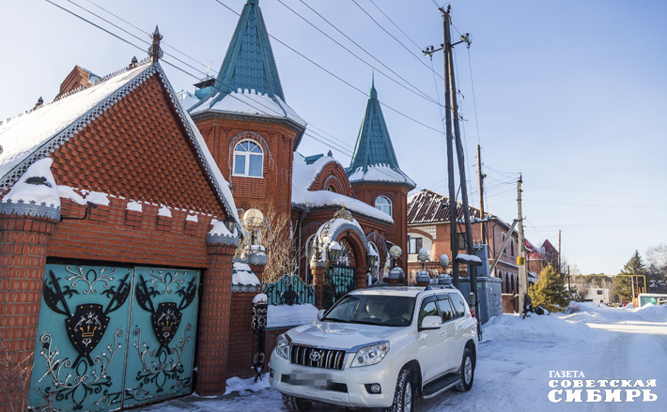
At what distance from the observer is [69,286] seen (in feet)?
17.4

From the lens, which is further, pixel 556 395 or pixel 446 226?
pixel 446 226

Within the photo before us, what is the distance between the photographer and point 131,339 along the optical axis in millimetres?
6031

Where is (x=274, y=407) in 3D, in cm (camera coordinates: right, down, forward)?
(-83, 286, 616)

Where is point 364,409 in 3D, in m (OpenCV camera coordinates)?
(0.39, 2.63, 5.61)

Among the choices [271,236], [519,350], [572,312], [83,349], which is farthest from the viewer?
[572,312]

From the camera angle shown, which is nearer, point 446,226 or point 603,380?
point 603,380

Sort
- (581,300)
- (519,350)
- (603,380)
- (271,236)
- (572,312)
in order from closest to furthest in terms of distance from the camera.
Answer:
(603,380) < (519,350) < (271,236) < (572,312) < (581,300)

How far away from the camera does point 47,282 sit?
510 centimetres

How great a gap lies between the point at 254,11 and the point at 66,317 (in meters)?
17.7

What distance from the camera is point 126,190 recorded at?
5957 millimetres

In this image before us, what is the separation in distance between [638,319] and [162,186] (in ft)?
129

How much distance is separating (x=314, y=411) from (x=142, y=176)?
4089 mm

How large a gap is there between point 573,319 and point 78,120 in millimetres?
31326

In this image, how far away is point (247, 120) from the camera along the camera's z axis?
686 inches

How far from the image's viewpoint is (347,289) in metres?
11.6

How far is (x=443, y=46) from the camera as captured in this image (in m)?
17.0

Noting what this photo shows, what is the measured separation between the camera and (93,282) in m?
5.58

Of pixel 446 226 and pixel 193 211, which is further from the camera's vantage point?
pixel 446 226

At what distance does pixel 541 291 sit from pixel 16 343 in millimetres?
32372

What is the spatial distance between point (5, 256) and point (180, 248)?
2.38 meters

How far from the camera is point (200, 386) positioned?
22.0 ft

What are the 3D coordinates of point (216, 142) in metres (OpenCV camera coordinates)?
(-4.57, -2.50, 17.03)
